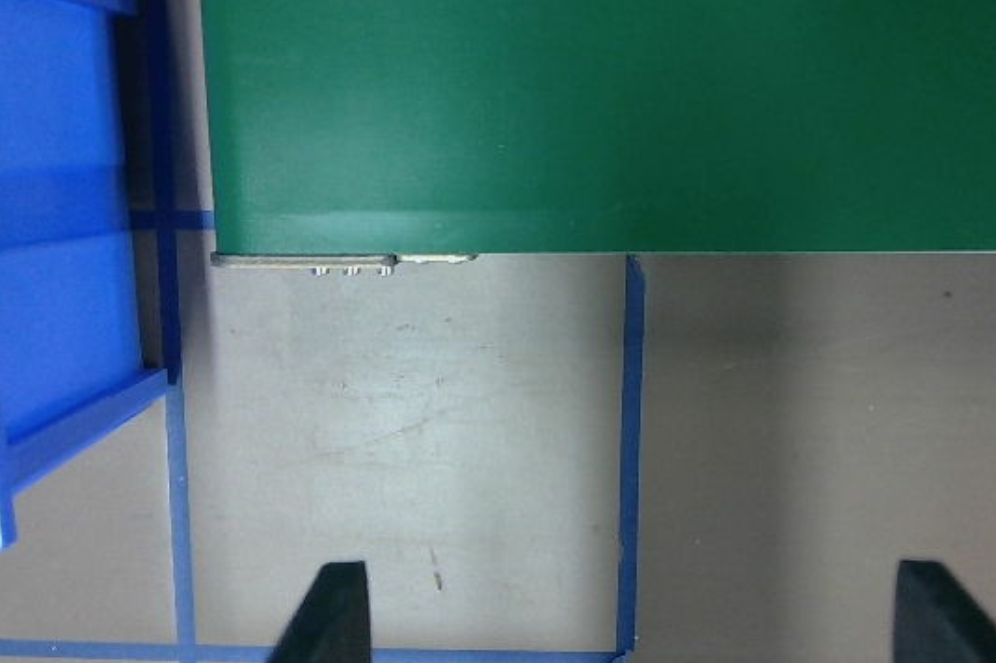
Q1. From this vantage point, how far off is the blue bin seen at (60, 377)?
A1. ~37.1 centimetres.

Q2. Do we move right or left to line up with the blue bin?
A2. Left.

